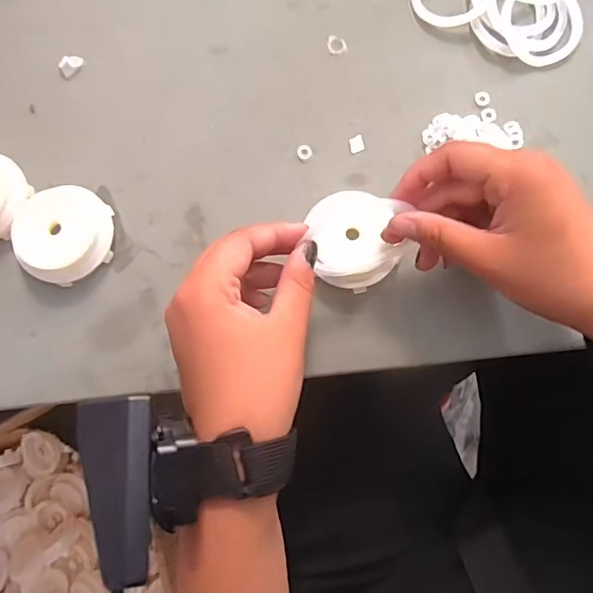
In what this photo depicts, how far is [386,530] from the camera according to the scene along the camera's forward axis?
43.9 cm

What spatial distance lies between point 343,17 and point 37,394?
307 millimetres

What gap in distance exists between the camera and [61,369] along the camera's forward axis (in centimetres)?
31.7

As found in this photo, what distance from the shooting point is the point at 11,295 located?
12.86 inches

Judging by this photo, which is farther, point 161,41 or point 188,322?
point 161,41

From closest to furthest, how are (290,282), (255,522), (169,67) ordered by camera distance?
(255,522), (290,282), (169,67)

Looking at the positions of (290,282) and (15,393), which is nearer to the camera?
(290,282)

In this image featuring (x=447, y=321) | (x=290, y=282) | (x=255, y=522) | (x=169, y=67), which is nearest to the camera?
(x=255, y=522)

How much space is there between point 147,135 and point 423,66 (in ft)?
0.62

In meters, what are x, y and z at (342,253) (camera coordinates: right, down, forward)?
(0.027, -0.025, 0.299)

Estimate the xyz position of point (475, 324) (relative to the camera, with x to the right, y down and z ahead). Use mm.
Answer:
(106, 16, 305)

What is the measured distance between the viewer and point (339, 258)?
29.8cm

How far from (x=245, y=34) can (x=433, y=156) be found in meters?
0.17

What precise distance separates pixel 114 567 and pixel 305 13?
33.1 centimetres

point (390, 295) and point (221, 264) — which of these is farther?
point (390, 295)

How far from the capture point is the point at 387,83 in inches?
13.13

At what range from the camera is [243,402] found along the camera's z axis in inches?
9.03

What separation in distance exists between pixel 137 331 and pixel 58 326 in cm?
4.8

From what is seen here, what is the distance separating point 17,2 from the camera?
35.4cm

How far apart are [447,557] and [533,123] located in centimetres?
29.7

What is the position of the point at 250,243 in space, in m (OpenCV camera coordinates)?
(-0.022, -0.026, 0.251)

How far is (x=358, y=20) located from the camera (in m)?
0.34

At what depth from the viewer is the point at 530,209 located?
22.9cm
